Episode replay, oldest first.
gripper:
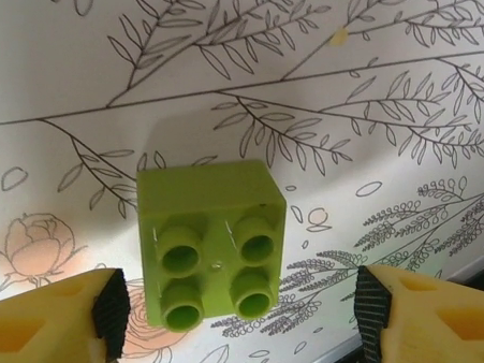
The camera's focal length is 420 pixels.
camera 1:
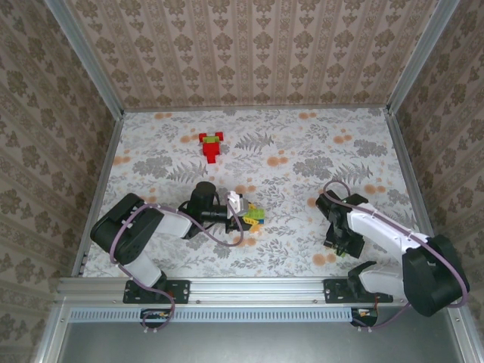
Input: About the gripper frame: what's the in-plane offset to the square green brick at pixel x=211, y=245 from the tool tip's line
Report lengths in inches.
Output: Left 0.3 in, then up 0.4 in.
